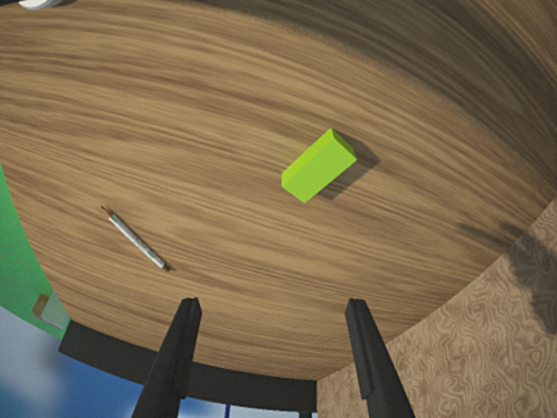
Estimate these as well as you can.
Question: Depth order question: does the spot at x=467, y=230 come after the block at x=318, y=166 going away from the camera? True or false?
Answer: True.

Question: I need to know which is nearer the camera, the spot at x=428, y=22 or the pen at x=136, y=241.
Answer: The spot at x=428, y=22.

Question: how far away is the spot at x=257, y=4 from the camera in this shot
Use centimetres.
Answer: 16.0 cm.

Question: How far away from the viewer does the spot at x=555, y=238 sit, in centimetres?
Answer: 23.9 cm.

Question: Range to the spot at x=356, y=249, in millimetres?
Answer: 322 mm.

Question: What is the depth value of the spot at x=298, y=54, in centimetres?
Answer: 18.5 cm.

